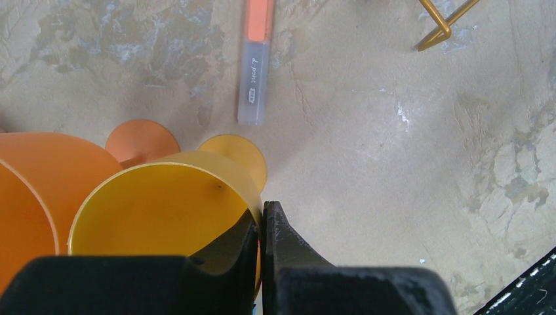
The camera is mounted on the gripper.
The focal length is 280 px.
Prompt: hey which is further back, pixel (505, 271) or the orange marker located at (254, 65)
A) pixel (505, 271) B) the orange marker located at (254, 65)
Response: A

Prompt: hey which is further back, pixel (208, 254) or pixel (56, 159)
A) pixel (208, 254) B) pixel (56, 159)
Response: B

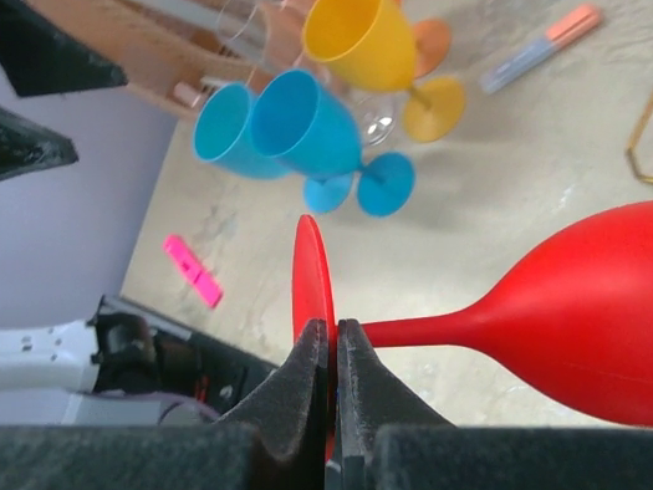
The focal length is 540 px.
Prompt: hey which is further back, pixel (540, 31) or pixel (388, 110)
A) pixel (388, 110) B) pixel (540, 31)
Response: A

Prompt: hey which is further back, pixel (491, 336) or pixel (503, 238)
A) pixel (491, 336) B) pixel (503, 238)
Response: B

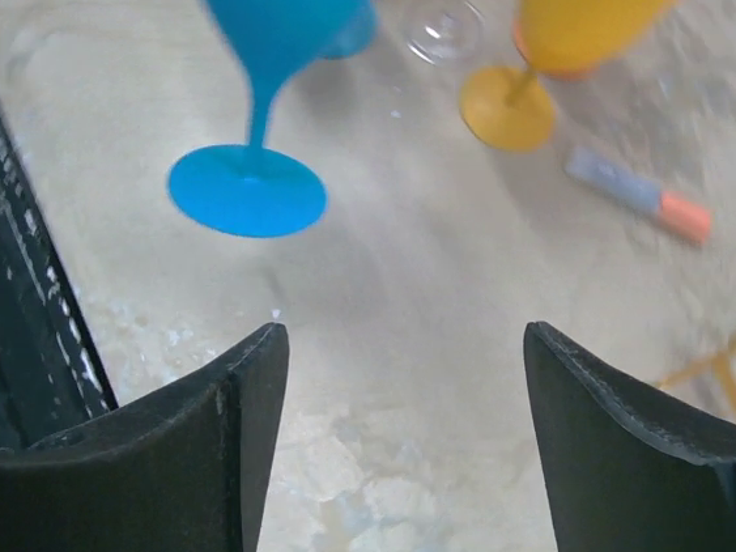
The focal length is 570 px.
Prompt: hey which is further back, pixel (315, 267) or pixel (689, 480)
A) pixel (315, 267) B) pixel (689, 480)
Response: A

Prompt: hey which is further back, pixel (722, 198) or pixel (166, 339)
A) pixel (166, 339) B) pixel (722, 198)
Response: B

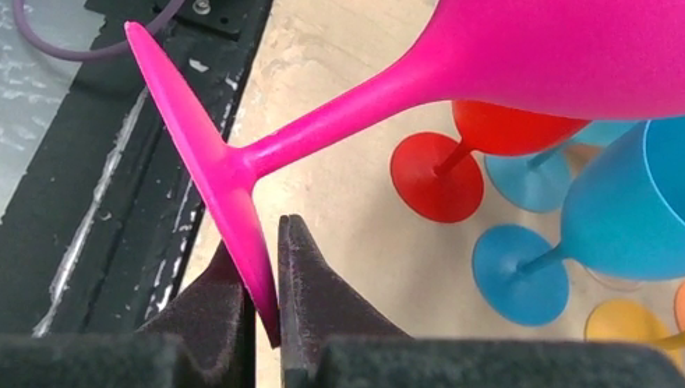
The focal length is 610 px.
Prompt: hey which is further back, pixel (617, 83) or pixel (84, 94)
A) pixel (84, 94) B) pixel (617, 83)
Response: A

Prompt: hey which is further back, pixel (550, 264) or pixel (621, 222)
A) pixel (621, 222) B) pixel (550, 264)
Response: B

